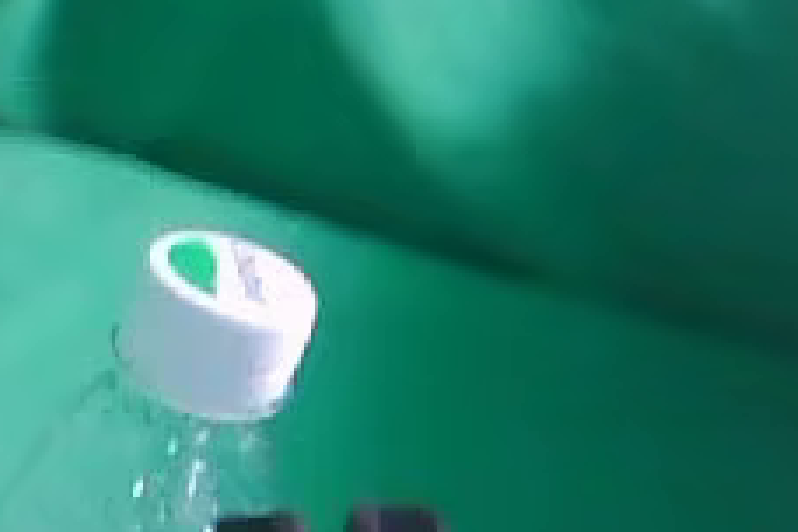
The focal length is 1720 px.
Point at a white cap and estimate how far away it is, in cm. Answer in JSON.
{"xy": [215, 334], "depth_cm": 27.6}
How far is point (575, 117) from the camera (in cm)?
72.7
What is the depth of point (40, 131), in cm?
75.1
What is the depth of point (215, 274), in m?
0.283
